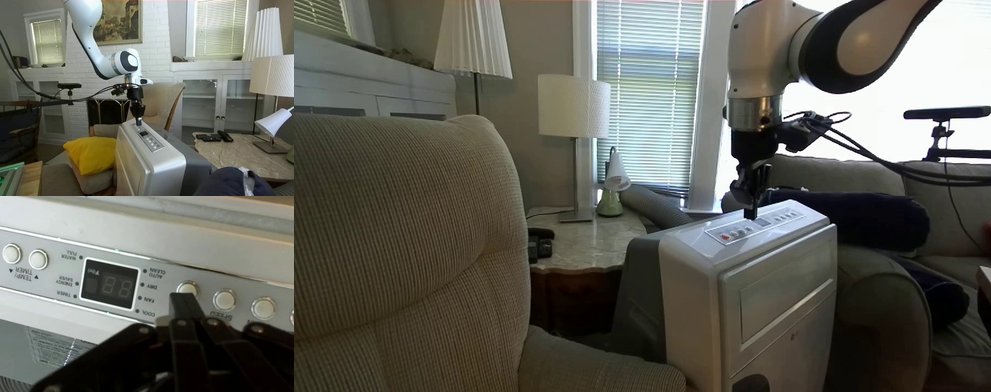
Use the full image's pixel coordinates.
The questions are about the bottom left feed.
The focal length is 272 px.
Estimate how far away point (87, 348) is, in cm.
24.6
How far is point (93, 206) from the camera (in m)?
0.200
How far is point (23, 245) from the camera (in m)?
0.210
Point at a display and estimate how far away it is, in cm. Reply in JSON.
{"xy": [110, 284], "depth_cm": 20.2}
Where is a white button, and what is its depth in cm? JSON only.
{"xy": [264, 308], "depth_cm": 18.4}
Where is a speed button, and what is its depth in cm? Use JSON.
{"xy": [224, 299], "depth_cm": 18.8}
